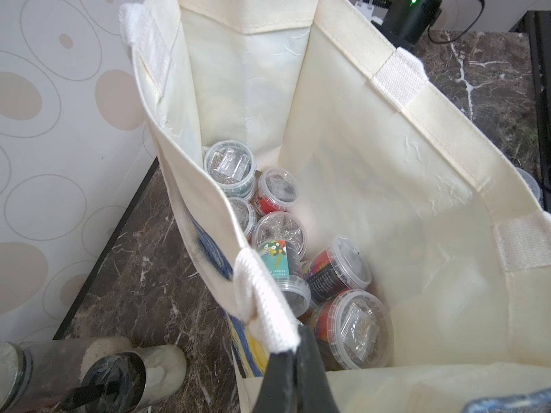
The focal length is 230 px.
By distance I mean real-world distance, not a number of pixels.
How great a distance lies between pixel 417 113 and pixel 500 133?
35.9 centimetres

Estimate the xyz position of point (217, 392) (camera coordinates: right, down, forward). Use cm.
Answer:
(-8.1, 24.6, 33.5)

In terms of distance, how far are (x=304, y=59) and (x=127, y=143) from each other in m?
0.431

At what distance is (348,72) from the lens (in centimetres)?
20.5

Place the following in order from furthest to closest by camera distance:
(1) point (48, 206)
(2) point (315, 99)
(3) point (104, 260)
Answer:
(3) point (104, 260), (1) point (48, 206), (2) point (315, 99)

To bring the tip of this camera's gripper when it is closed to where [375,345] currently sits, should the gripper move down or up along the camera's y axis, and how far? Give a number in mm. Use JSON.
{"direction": "down", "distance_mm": 77}

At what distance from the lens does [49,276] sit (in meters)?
0.433

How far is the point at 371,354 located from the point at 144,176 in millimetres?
550

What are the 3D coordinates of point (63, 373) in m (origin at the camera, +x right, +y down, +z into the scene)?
(-0.253, 0.188, 0.300)

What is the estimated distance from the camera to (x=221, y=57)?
0.230m

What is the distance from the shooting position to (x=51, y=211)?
42.0 cm

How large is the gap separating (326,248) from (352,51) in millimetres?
195

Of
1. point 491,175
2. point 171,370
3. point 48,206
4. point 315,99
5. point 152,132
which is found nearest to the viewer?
point 152,132

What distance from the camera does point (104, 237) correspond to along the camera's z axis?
50.5 centimetres

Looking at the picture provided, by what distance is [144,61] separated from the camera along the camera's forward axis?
5.50 inches

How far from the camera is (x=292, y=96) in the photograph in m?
0.289

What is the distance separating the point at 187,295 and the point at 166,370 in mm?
102

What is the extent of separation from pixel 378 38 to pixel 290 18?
0.082 meters

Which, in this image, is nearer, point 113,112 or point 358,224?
point 358,224

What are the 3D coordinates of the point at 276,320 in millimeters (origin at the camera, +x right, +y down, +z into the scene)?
(1, 37, 80)

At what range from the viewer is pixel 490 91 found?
1.361 feet

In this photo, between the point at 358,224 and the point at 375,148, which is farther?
the point at 358,224

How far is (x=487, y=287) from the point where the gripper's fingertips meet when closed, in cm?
15.0

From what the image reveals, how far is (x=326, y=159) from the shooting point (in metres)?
0.288

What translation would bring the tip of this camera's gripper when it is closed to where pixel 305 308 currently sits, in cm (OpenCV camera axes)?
(2.7, 5.8, 16.4)

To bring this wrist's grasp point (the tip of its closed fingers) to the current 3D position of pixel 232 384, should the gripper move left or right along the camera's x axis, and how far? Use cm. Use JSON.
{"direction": "left", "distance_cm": 6.7}

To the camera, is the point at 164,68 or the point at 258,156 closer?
the point at 164,68
